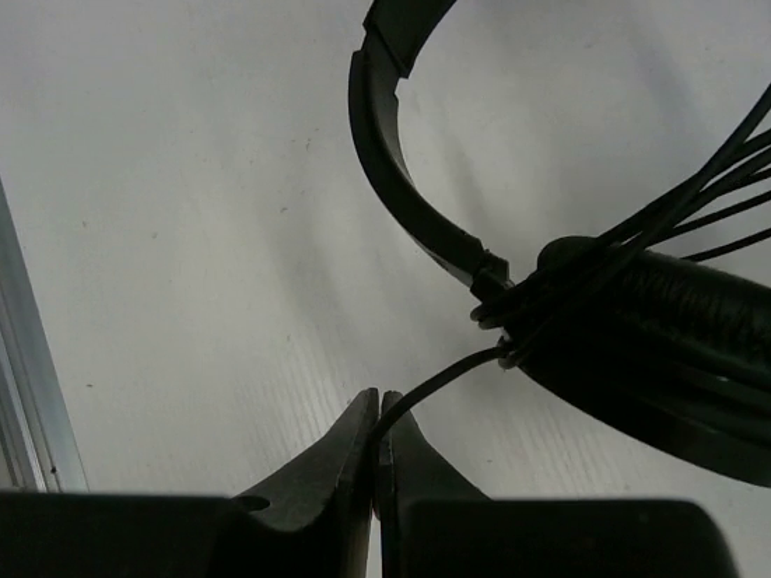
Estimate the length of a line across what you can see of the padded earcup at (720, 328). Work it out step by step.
Real size ≈ 1.9 cm
Edges: (709, 364), (738, 277)
Apparent size = √((738 - 709)² + (364 - 277)²) = 92 px
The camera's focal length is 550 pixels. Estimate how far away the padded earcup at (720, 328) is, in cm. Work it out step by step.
Distance = focal length × real size / apparent size = 550 × 1.9 / 92 = 11.4 cm
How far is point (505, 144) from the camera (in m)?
0.251
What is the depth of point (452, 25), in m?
0.257
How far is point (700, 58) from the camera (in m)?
0.244
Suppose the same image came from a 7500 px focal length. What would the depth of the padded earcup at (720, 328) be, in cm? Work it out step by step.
Distance = focal length × real size / apparent size = 7500 × 1.9 / 92 = 154.9 cm
